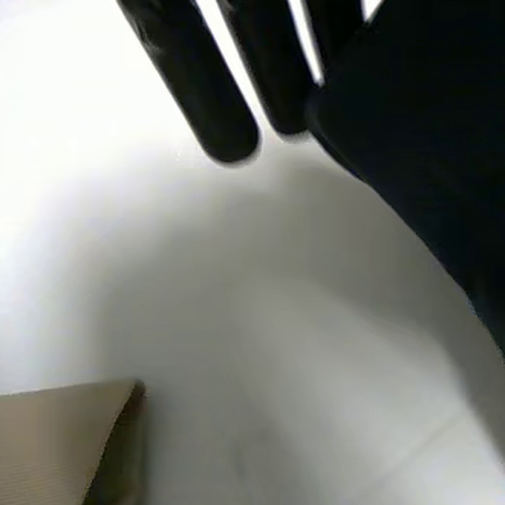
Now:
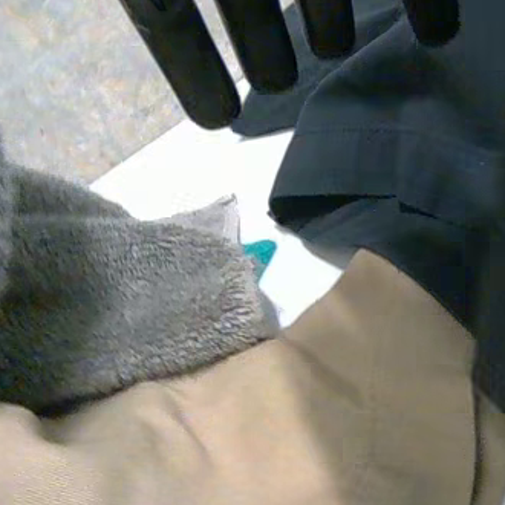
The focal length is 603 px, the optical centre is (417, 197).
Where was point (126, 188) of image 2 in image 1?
out of view
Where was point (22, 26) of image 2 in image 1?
out of view
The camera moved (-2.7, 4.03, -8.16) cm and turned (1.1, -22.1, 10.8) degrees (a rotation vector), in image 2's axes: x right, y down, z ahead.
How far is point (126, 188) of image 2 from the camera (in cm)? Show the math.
In image 1: out of view, so can't triangulate
Estimated depth: about 57.7 cm
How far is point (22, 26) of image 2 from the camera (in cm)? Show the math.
In image 1: out of view, so can't triangulate
Estimated depth: about 55.1 cm
